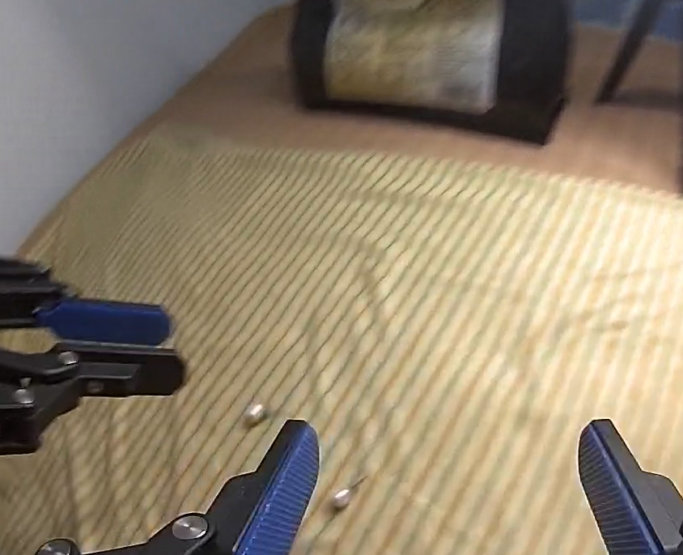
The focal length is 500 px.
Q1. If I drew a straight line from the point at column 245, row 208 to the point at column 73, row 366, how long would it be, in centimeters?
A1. 22.3

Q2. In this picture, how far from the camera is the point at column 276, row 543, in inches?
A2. 3.3

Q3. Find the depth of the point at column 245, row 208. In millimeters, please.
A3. 362

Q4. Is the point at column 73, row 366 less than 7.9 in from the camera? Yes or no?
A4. Yes.

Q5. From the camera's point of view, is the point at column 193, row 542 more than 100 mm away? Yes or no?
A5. No.

